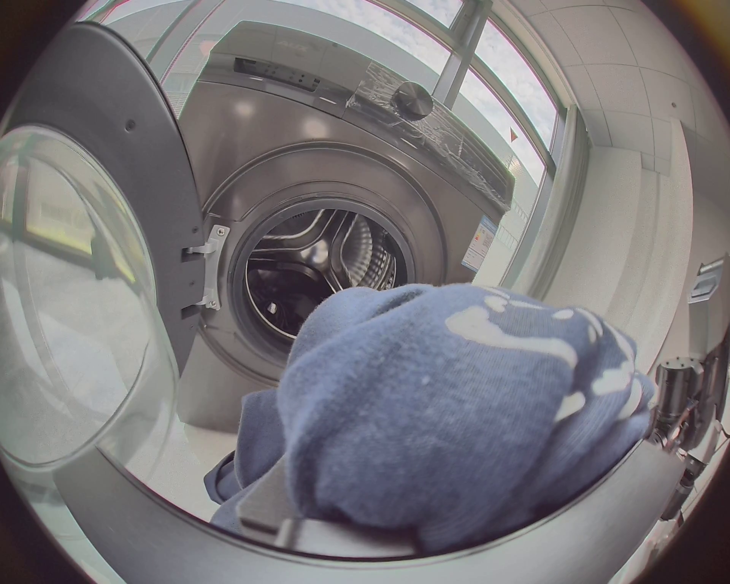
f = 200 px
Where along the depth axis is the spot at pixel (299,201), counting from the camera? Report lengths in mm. 241 mm from the camera.
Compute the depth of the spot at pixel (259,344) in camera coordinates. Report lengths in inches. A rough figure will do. Approximately 13 in.
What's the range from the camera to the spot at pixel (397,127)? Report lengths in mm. About 222 mm from the camera.
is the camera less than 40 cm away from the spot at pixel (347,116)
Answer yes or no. Yes
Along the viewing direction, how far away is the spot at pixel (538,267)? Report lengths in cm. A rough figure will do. Roughly 139 cm from the viewpoint.
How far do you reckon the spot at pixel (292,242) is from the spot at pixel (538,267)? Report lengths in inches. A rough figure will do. Around 77 in, point to point.
